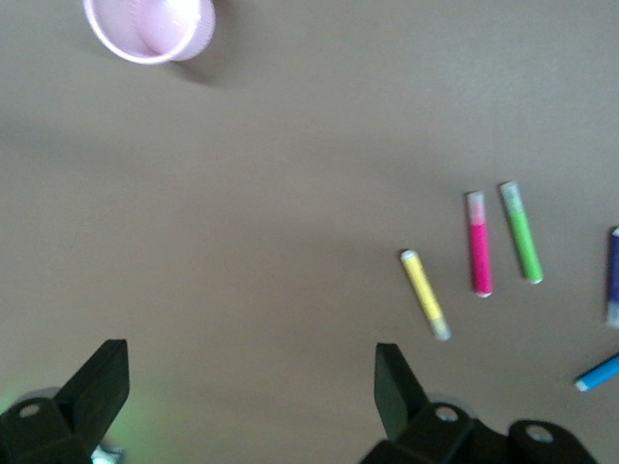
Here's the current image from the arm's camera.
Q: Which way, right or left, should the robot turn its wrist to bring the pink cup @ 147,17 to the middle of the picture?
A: left
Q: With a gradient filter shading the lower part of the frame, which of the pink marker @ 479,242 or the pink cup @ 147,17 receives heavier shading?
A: the pink marker
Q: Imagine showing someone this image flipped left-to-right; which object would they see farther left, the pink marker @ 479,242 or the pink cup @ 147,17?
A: the pink marker
